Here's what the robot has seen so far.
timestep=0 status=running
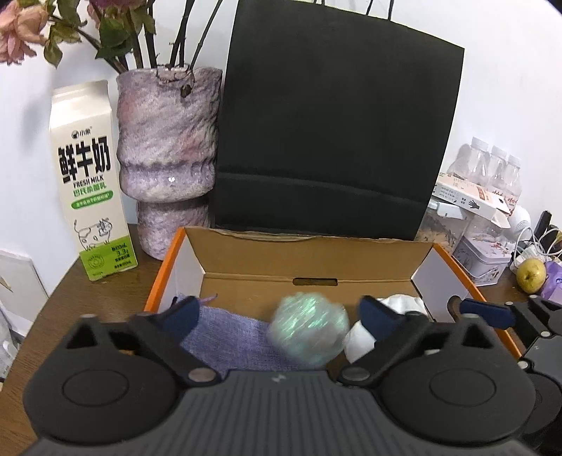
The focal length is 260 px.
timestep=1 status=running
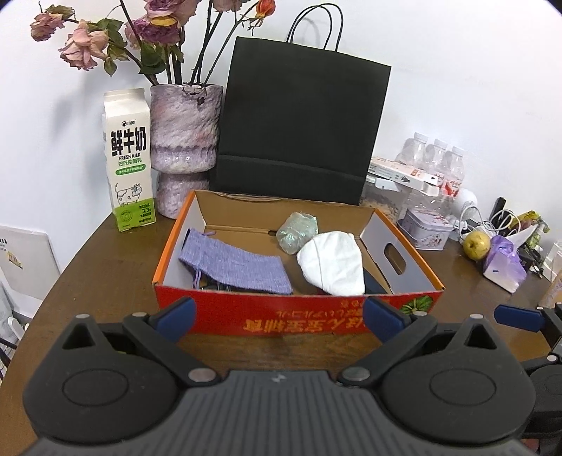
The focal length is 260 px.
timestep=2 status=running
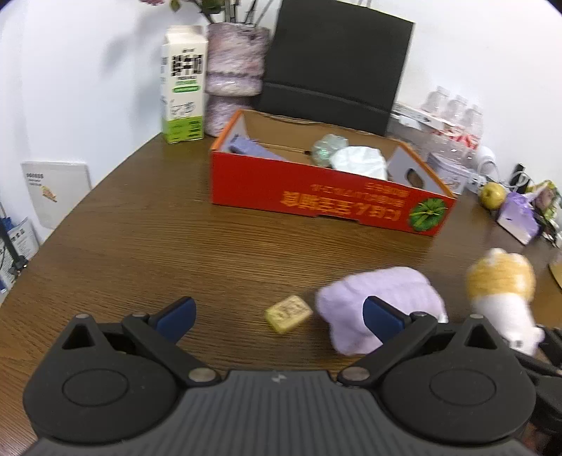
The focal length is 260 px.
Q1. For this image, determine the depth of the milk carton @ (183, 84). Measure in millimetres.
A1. ~389 mm.

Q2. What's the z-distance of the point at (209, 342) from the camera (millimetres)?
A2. ~179 mm.

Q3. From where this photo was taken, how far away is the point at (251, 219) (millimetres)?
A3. ~303 mm.

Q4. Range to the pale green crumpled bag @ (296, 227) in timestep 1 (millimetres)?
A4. ~386 mm.

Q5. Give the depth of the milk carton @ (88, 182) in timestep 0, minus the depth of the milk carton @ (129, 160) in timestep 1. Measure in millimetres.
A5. -127 mm.

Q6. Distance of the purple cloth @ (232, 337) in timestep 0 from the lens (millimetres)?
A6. ~213 mm.

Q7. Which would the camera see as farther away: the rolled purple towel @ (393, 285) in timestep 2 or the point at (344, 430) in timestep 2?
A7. The rolled purple towel @ (393, 285) in timestep 2.

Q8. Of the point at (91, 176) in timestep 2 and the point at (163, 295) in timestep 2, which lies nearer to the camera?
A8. The point at (163, 295) in timestep 2.

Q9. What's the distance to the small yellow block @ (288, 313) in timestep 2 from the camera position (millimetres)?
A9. ~199 mm.

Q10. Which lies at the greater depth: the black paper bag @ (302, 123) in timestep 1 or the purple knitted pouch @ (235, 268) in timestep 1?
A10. The black paper bag.

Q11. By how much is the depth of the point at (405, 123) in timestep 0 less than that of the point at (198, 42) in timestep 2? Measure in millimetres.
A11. 118 mm.

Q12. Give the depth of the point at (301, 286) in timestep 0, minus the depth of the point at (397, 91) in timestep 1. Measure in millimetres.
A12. -138 mm.

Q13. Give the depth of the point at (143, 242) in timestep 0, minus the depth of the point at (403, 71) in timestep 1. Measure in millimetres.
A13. -111 mm.

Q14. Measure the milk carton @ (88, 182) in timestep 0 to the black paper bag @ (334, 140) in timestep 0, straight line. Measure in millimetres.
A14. ~263 mm.

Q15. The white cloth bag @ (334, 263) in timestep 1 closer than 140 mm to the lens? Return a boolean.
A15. False

